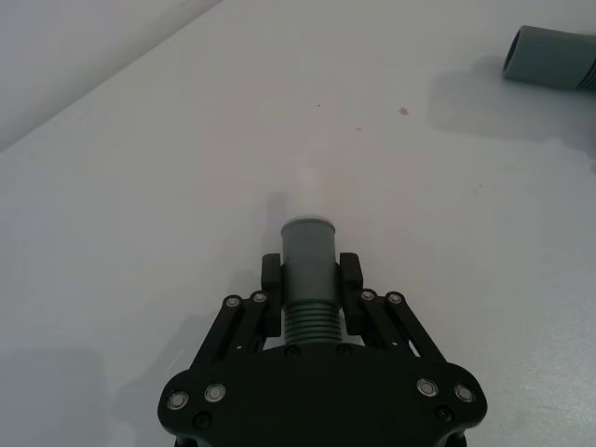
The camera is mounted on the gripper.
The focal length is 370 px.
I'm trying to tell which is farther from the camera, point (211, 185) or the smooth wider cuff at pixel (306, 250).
point (211, 185)
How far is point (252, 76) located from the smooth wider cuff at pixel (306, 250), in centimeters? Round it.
15
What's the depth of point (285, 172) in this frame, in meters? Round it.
0.21
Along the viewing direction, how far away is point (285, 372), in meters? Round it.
0.10
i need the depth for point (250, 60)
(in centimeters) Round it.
26
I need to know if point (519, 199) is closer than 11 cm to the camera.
no
